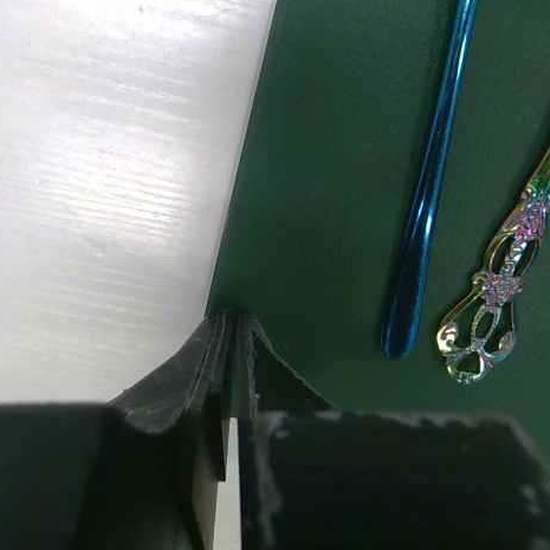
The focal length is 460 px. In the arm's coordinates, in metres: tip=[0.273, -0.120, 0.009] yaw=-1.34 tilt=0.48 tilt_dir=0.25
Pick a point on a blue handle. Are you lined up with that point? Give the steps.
Blue handle: pixel (399, 331)
Where the gripper would land: (239, 319)
Gap right in the image ≈ 0.051 m
Gap up in the image ≈ -0.004 m
Image right, in the arm's axes = (cos(yaw), sin(yaw)) = (cos(-1.34), sin(-1.34)) = (0.229, -0.973)
Image up, in the arm's axes = (-sin(yaw), cos(yaw)) = (0.973, 0.229)
Move = gap right * image right + gap up * image up = 0.051 * (0.229, -0.973) + (-0.004) * (0.973, 0.229) = (0.008, -0.051) m
New position = tip + move = (0.273, -0.120) + (0.008, -0.051) = (0.281, -0.171) m
Length of the move = sqrt(0.008^2 + (-0.051)^2) = 0.052 m
Lined up (within 0.02 m)? 0.052 >= 0.02, so no
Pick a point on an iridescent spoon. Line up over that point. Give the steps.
Iridescent spoon: pixel (497, 284)
Where the gripper would land: (239, 319)
Gap right in the image ≈ 0.079 m
Gap up in the image ≈ 0.014 m
Image right, in the arm's axes = (cos(yaw), sin(yaw)) = (cos(-1.34), sin(-1.34)) = (0.229, -0.973)
Image up, in the arm's axes = (-sin(yaw), cos(yaw)) = (0.973, 0.229)
Move = gap right * image right + gap up * image up = 0.079 * (0.229, -0.973) + 0.014 * (0.973, 0.229) = (0.032, -0.074) m
New position = tip + move = (0.273, -0.120) + (0.032, -0.074) = (0.305, -0.194) m
Length of the move = sqrt(0.032^2 + (-0.074)^2) = 0.081 m
Lined up to begin with (within 0.02 m)? 0.081 >= 0.02, so no
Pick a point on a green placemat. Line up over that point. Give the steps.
Green placemat: pixel (351, 70)
Where the gripper would land: (239, 319)
Gap right in the image ≈ 0.030 m
Gap up in the image ≈ 0.074 m
Image right, in the arm's axes = (cos(yaw), sin(yaw)) = (cos(-1.34), sin(-1.34)) = (0.229, -0.973)
Image up, in the arm's axes = (-sin(yaw), cos(yaw)) = (0.973, 0.229)
Move = gap right * image right + gap up * image up = 0.030 * (0.229, -0.973) + 0.074 * (0.973, 0.229) = (0.079, -0.012) m
New position = tip + move = (0.273, -0.120) + (0.079, -0.012) = (0.352, -0.132) m
Length of the move = sqrt(0.079^2 + (-0.012)^2) = 0.080 m
Lined up to begin with (within 0.02 m)? 0.080 >= 0.02, so no
